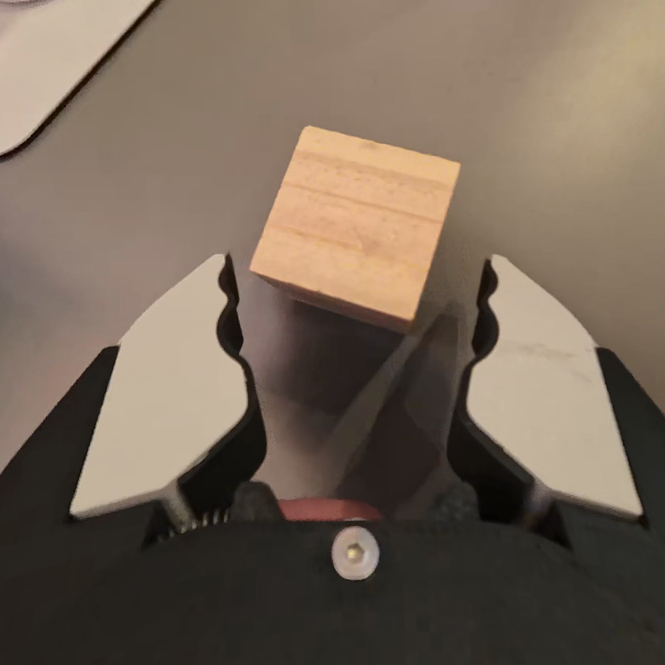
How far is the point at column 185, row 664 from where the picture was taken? Roughly 1.8 in.
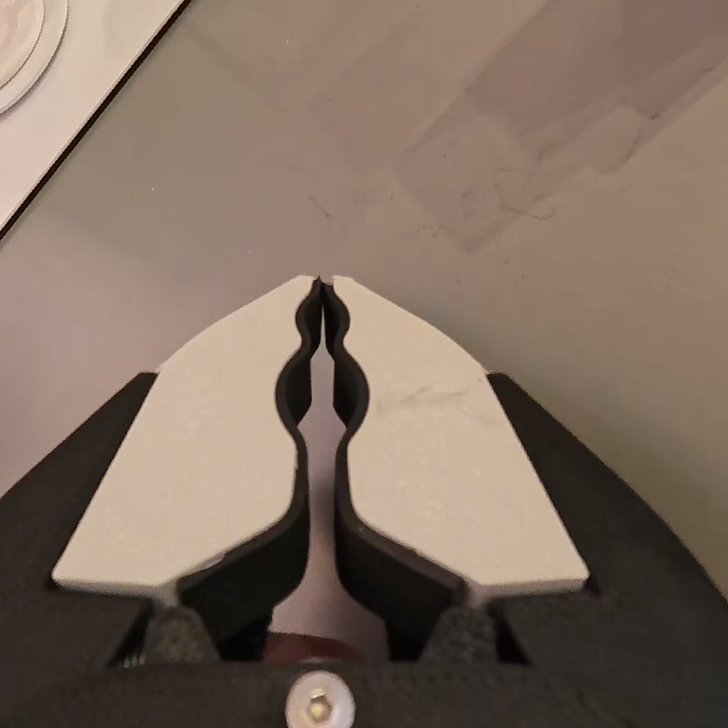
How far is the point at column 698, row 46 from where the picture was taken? Roughly 5.6 in.
